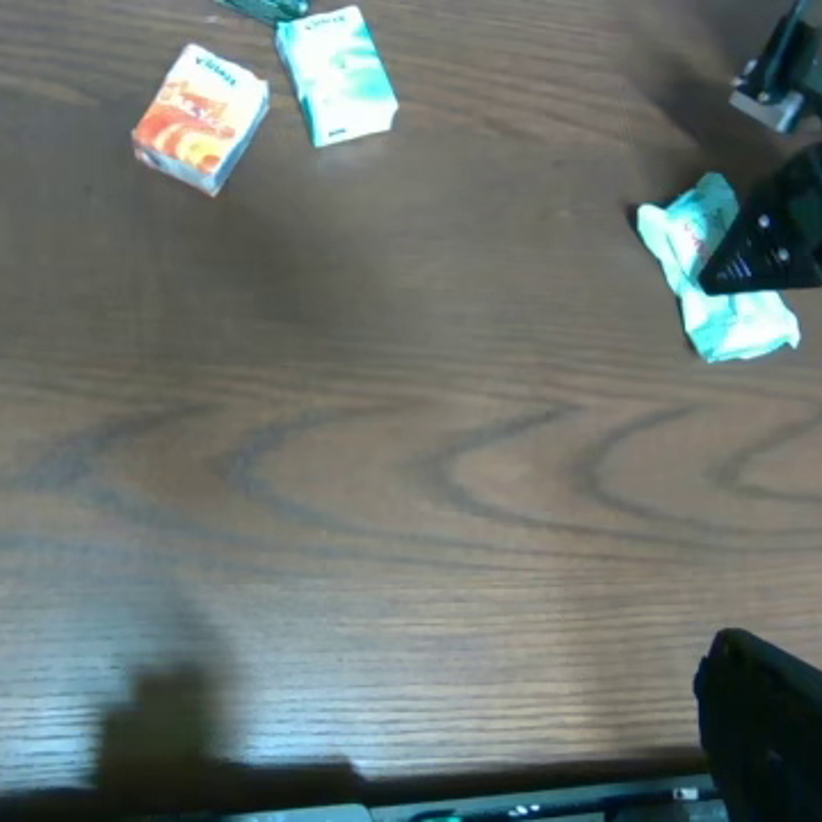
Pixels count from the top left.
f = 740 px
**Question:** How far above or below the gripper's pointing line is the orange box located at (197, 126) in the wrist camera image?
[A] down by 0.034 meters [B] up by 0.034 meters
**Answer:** B

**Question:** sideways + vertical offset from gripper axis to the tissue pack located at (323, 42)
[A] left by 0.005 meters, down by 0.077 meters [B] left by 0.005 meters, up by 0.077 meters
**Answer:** B

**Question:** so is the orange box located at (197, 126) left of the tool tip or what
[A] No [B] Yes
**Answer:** B

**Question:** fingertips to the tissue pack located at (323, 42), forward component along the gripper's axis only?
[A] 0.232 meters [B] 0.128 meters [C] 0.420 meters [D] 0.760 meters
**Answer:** C

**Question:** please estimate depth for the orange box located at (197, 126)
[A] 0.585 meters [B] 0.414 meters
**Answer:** B

